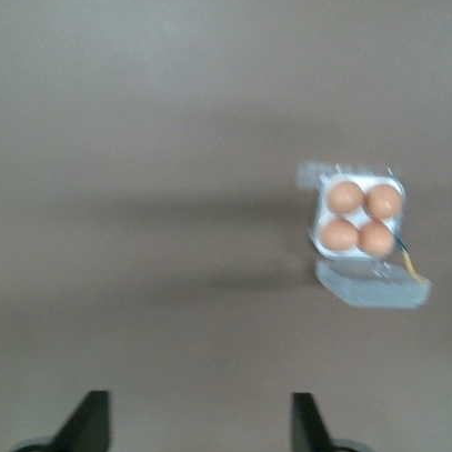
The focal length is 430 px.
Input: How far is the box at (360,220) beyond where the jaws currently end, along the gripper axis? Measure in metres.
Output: Projected onto the approach axis, the distance from the fingertips to the box at (360,220) comes to 0.355 m.
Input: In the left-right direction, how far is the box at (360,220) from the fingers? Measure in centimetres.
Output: Lining my fingers up with the box at (360,220) takes a sideways move of 16.7 cm to the right.
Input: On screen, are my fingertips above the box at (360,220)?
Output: No.
